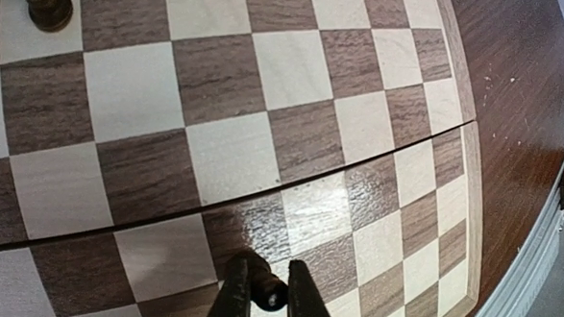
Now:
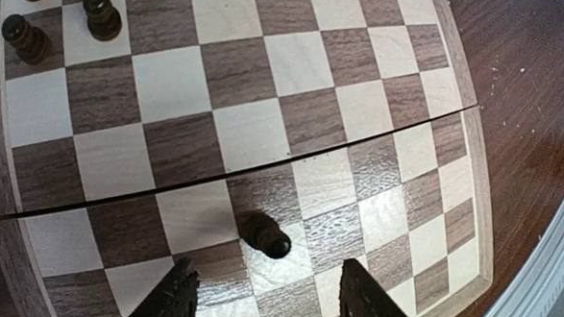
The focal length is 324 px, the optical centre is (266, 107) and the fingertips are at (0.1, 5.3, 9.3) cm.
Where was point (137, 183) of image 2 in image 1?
[91, 219]
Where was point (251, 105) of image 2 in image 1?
[234, 120]
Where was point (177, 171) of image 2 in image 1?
[140, 204]
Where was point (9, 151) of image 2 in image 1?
out of view
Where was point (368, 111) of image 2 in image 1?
[369, 128]
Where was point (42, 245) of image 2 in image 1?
out of view
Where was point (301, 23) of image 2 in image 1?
[297, 19]
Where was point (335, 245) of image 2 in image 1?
[327, 280]
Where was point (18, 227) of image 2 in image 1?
out of view
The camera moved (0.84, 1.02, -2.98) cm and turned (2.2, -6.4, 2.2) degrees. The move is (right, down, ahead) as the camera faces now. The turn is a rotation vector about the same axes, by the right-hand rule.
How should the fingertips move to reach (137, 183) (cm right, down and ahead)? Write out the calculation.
Match in image 1: (91, 219)
Lens distortion: too large to triangulate
Depth by eye ≈ 12.4 cm
Right of the camera ≈ -5.3 cm
Down from the camera ≈ 3.2 cm
Offset = (right, down, depth) − fingertips = (-5.3, 3.2, 12.4) − (0.1, 5.3, 9.3) = (-5.4, -2.1, 3.1) cm
Between the fingers? no
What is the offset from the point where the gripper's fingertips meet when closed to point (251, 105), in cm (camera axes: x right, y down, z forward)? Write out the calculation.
Match in image 1: (234, 120)
Lens distortion: small
Without the rotation = (234, 120) rotated by (-2.2, 6.4, -2.2) degrees = (271, 133)
Shift in y = 133 − 105 = 28 px
Pixels from centre = 133 − 107 = 26 px
Depth = (focal length × move down − pixels from centre × move ahead) ÷ shift = (324 × 1.02 − 26 × (-2.98)) ÷ 28 = (330.48 − (-77.48)) ÷ 28 = 407.96 ÷ 28 = 14.6 cm
Right of the camera = (x − centre x) × depth ÷ focal length = (251 − 266) × 14.6 ÷ 324 = -0.7 cm
Down from the camera = (y − centre y) × depth ÷ focal length = (105 − 107) × 14.6 ÷ 324 = -0.1 cm
Offset = (right, down, depth) − fingertips = (-0.7, -0.1, 14.6) − (0.1, 5.3, 9.3) = (-0.8, -5.4, 5.3) cm
Between the fingers? no
